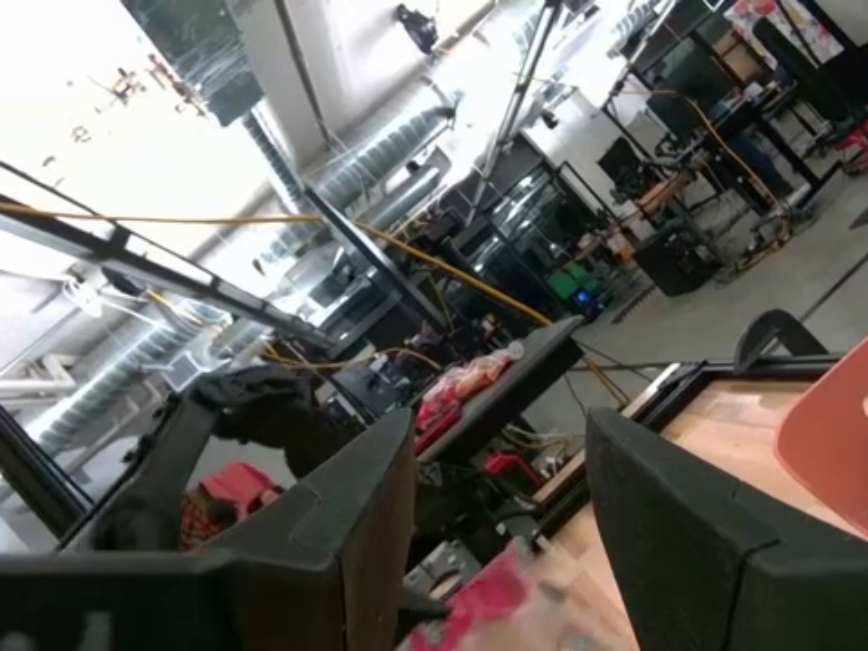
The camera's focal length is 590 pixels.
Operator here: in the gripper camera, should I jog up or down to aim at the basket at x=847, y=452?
down
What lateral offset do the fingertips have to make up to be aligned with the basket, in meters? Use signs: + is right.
0.196
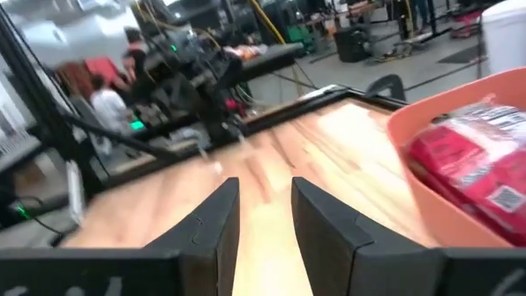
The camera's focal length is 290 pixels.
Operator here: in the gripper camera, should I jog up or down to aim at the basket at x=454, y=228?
down
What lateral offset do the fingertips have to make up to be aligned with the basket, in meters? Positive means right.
0.164
